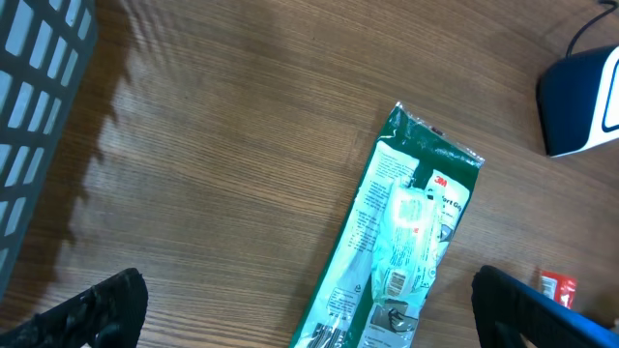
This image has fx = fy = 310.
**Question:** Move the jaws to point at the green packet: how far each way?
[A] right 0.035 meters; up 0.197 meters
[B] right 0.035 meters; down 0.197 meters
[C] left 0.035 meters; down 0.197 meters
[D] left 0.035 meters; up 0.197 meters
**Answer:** [B] right 0.035 meters; down 0.197 meters

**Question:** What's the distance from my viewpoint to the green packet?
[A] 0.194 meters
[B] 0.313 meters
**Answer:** [B] 0.313 meters

